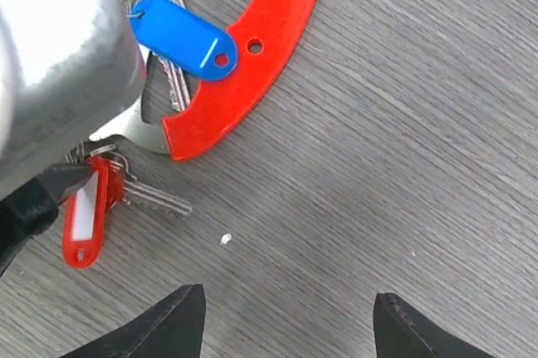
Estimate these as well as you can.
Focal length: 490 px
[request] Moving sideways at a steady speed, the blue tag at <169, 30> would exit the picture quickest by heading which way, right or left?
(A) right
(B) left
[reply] B
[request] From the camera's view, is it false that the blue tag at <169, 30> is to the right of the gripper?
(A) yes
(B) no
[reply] A
